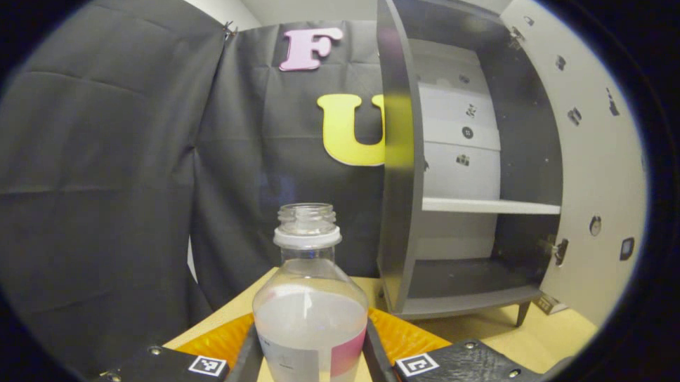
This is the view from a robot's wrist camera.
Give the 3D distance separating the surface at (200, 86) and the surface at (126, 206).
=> 67.5 cm
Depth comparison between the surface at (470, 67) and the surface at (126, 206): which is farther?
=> the surface at (470, 67)
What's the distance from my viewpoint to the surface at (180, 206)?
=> 70.0 cm
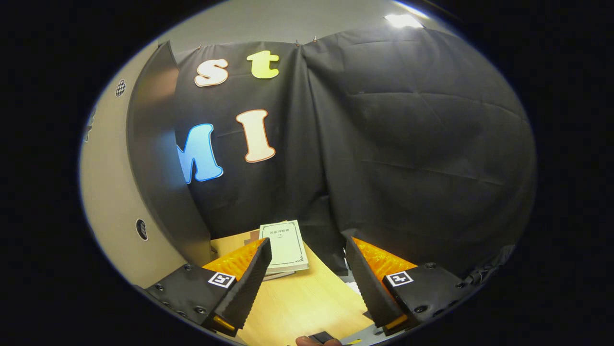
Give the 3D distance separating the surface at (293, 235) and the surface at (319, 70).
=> 94.5 cm
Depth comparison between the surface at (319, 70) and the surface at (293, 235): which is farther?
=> the surface at (319, 70)
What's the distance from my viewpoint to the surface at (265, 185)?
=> 80.0 cm
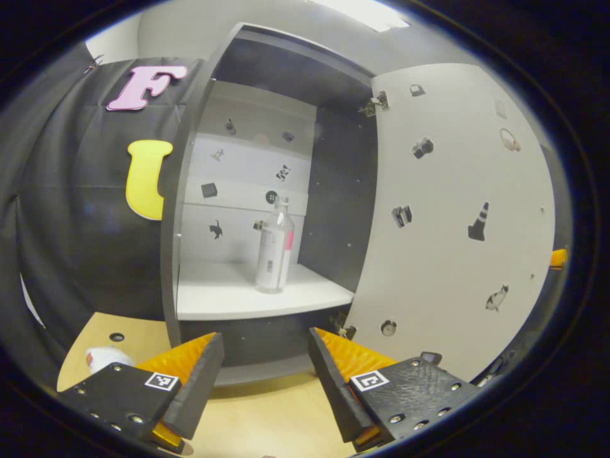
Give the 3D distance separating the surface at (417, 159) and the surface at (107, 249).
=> 89.9 cm
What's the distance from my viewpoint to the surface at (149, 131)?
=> 49.1 cm
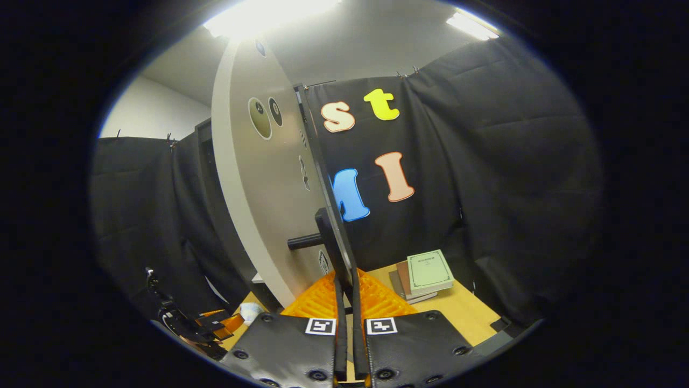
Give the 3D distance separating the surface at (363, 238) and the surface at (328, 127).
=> 73.6 cm
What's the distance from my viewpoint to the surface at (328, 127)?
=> 90.1 cm
